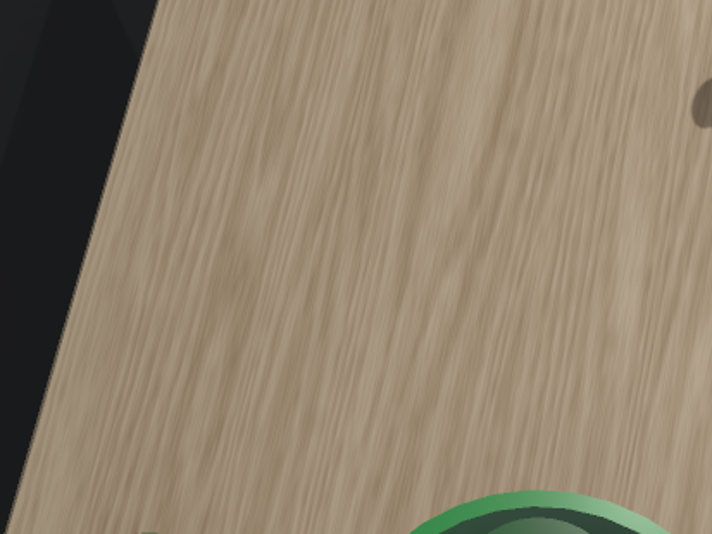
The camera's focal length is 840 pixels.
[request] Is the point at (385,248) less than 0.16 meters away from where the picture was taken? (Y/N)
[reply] N
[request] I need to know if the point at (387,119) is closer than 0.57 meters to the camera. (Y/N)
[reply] Y
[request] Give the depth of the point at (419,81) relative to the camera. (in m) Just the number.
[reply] 0.265
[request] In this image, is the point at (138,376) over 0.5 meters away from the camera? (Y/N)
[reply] N
